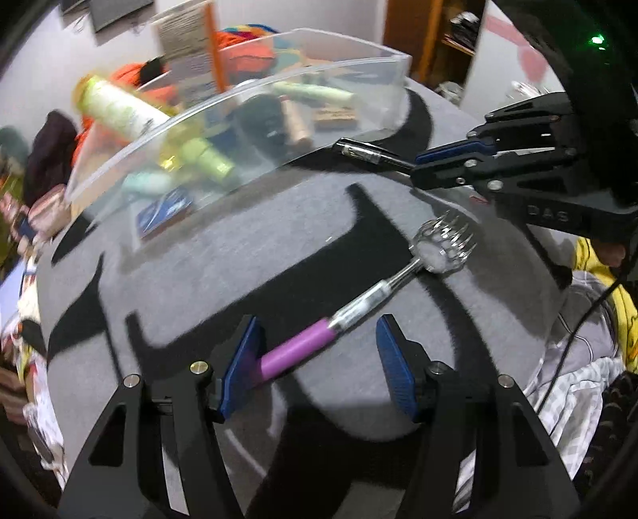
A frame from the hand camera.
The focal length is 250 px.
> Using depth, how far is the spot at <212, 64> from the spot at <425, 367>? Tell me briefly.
Somewhere around 0.203 meters.
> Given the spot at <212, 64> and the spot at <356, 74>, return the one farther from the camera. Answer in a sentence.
The spot at <356, 74> is farther.
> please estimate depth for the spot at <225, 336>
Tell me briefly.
Maybe 0.121 meters.
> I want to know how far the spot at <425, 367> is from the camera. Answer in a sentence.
Its depth is about 0.075 meters.
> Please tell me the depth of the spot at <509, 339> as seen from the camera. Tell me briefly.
0.111 meters from the camera.
